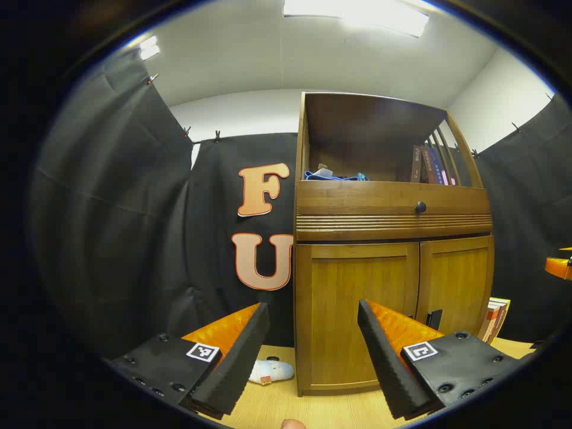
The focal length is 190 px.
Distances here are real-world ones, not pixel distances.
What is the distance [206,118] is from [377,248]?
2463 mm

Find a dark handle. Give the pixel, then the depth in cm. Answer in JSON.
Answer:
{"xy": [434, 319], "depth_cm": 22.8}

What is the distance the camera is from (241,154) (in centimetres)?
107.1

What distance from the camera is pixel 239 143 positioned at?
3.648 ft

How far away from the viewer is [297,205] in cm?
41.2

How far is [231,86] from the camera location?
6.435ft

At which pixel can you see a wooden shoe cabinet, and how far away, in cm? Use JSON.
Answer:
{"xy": [391, 286], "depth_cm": 34.6}

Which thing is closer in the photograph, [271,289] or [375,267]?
[375,267]

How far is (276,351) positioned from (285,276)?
1.485 feet

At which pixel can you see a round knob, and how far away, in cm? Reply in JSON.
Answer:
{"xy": [420, 207], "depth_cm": 34.3}

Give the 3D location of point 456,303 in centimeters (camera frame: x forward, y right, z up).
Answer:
(28.8, 42.6, -26.6)

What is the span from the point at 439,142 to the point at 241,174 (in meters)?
1.00

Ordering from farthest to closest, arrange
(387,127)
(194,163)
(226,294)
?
(194,163) → (226,294) → (387,127)

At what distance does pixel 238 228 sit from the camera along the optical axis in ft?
3.03

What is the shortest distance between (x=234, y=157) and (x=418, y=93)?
8.182 feet

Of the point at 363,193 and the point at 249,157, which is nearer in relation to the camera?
the point at 363,193

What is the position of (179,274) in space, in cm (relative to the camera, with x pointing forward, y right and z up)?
(79.4, -53.6, -32.9)

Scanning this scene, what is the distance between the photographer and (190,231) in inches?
36.27

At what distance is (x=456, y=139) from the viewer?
43.9 centimetres

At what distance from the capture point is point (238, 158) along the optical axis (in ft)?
3.48
